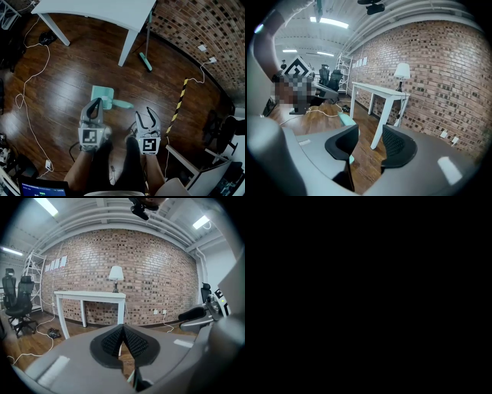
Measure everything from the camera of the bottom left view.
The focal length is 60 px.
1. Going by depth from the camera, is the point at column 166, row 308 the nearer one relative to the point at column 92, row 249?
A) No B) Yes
A
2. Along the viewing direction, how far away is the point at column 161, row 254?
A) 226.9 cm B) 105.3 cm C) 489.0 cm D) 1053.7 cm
B
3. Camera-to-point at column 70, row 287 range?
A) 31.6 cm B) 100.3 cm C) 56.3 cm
B
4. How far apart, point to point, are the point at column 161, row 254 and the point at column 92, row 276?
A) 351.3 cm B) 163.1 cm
B
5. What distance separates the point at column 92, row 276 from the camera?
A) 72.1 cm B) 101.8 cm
B
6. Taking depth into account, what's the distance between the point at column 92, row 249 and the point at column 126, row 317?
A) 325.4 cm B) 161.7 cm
B
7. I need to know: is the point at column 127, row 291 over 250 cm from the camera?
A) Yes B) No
B
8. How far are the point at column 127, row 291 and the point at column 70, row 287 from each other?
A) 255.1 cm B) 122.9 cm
B
